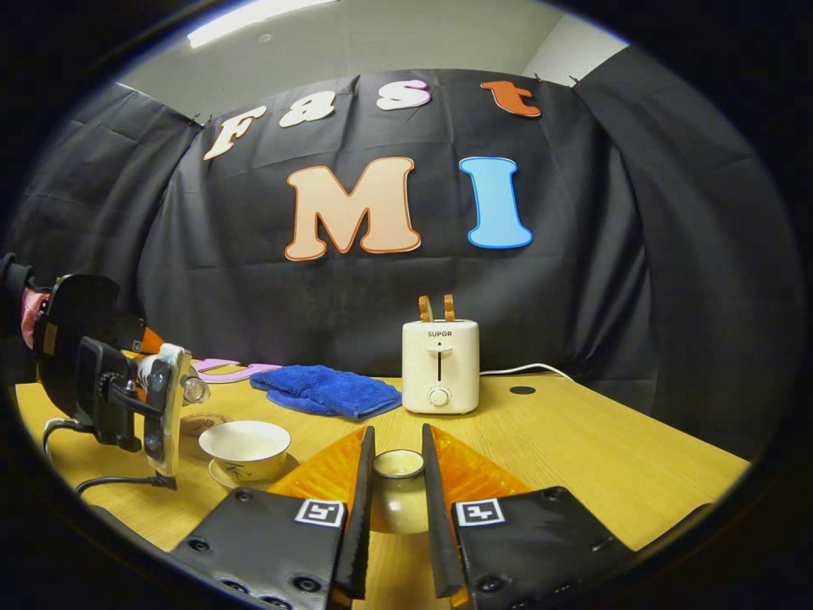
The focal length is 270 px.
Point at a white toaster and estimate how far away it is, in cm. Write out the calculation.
Pixel: (440, 344)
Edges: (402, 366), (478, 366)
Span in pixels = 478 - 402 = 76 px
Real span ≈ 12.4 cm
Depth = focal length * real span / span in pixels = 270 * 12.4 / 76 = 44.1 cm
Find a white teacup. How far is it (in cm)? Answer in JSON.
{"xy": [245, 446], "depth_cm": 19.9}
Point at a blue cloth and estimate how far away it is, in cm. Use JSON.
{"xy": [317, 390], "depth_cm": 47.2}
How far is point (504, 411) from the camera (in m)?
0.412
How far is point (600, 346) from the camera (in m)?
0.600
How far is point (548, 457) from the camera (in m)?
0.235
